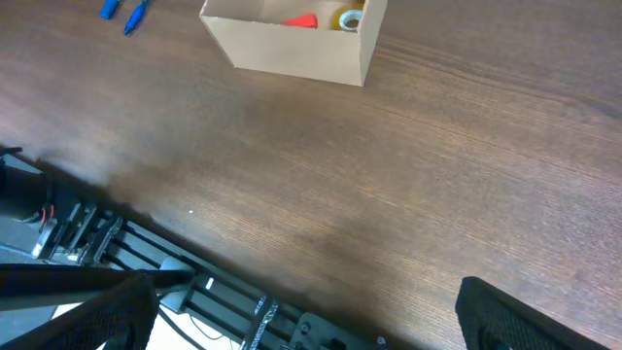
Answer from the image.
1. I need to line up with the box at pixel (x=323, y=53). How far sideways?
right: 1.5 centimeters
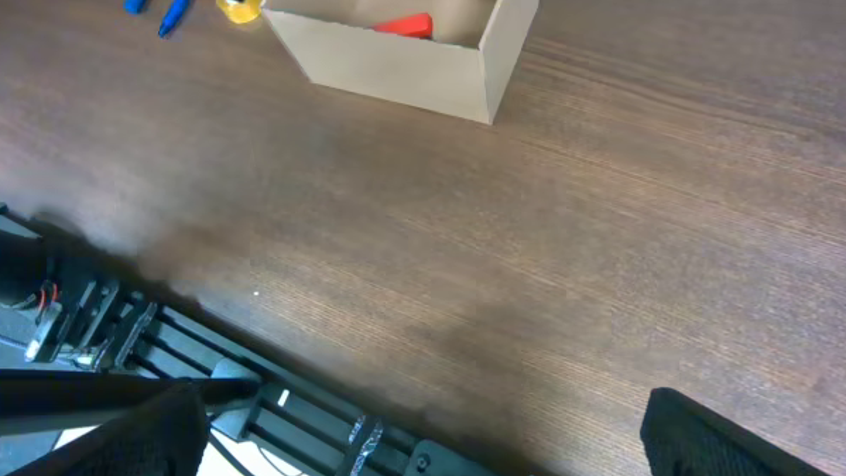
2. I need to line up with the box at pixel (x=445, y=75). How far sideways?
right: 1.3 centimeters
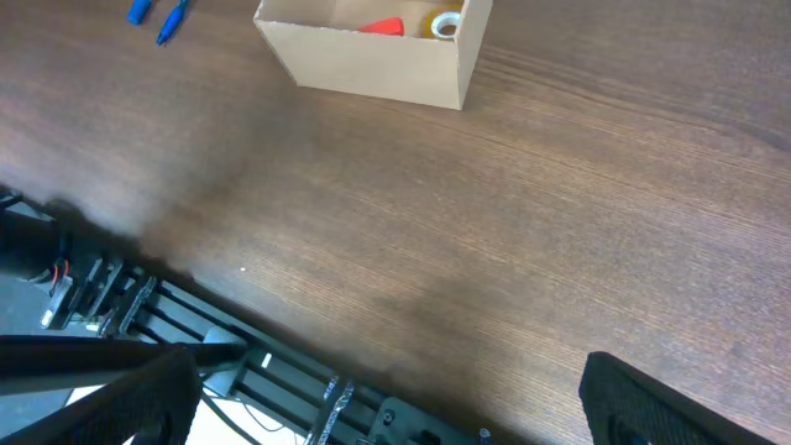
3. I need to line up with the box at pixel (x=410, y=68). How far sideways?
right: 1.5 centimeters
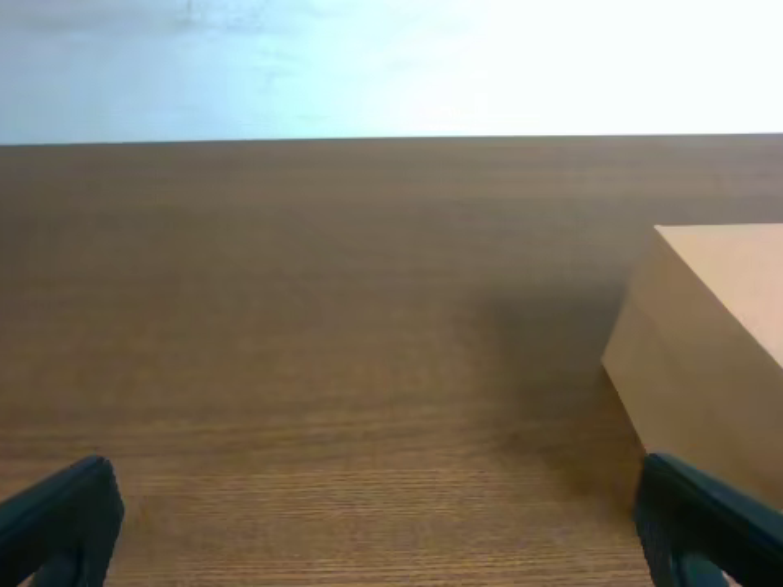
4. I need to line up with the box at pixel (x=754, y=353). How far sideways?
right: 14.2 centimeters
